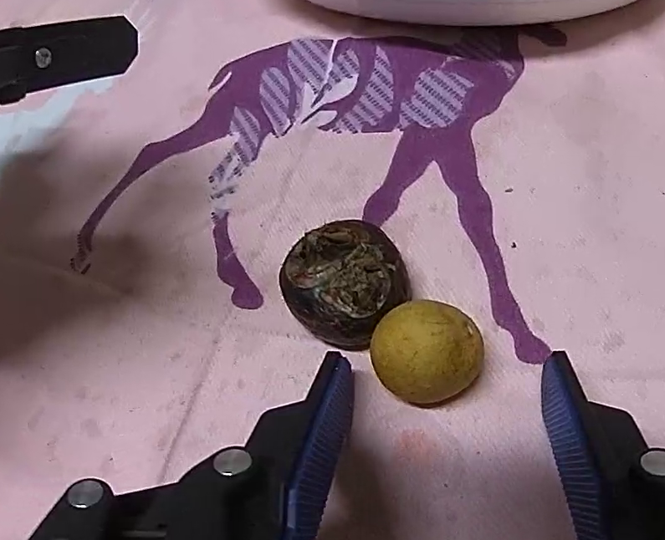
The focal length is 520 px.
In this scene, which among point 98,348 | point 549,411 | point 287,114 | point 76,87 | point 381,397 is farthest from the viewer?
point 76,87

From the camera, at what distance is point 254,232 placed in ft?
0.56

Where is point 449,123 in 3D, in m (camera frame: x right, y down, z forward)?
(0.042, -0.054, 0.180)

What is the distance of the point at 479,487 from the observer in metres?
0.11

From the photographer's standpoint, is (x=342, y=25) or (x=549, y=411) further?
(x=342, y=25)

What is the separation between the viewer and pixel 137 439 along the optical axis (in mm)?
138

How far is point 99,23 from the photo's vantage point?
5.19 inches

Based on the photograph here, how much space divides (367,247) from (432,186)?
43 mm

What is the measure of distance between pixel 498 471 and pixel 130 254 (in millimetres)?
142

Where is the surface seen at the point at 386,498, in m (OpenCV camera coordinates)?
(0.011, 0.055, 0.116)

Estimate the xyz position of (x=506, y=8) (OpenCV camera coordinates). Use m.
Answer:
(0.063, -0.101, 0.172)

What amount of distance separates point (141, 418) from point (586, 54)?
0.22 m

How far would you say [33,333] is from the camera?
169 mm

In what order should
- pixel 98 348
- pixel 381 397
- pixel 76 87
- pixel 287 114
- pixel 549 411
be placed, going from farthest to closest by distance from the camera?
pixel 76 87 → pixel 287 114 → pixel 98 348 → pixel 381 397 → pixel 549 411

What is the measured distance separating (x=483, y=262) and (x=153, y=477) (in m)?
0.12

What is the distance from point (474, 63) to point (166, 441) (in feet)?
0.58

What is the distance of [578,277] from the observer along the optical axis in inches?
5.33

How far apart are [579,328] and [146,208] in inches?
6.23

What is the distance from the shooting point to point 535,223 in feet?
0.49

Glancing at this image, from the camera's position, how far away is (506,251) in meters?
0.15

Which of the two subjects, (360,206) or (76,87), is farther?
(76,87)

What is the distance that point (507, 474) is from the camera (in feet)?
0.36

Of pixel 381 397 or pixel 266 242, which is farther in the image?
pixel 266 242
